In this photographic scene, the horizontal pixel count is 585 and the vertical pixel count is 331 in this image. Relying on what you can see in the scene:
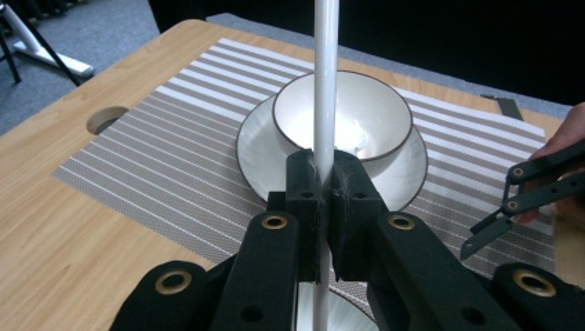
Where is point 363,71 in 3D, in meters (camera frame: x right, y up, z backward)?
(0.098, 0.132, -0.414)

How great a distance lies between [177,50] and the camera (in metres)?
0.441

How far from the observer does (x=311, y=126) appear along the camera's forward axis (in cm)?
29.2

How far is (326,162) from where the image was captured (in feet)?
0.310

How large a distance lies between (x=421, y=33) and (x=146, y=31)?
56.74 inches

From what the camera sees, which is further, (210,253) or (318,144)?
(210,253)

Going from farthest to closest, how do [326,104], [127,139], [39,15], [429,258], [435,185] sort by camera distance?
1. [39,15]
2. [127,139]
3. [435,185]
4. [326,104]
5. [429,258]

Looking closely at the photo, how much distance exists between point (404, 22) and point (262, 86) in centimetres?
96.2

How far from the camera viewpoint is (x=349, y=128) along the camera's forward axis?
11.40 inches

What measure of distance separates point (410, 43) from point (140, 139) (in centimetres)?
113.8

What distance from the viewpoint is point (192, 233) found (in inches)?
10.14

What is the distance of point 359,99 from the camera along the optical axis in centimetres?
28.6

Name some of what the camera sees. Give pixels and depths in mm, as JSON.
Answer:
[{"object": "white bowl", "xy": [342, 115], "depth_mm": 293}, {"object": "white chopstick", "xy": [326, 83], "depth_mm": 87}, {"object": "striped placemat", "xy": [171, 159], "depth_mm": 309}, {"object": "dark-rimmed plate", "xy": [255, 159], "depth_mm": 288}]

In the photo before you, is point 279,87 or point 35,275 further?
point 279,87

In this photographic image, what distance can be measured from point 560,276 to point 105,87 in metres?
0.515

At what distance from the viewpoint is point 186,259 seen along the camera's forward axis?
0.243m

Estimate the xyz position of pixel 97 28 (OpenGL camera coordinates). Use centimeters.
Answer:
(-110.6, 78.2, -168.2)

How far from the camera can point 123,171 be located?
0.298 metres
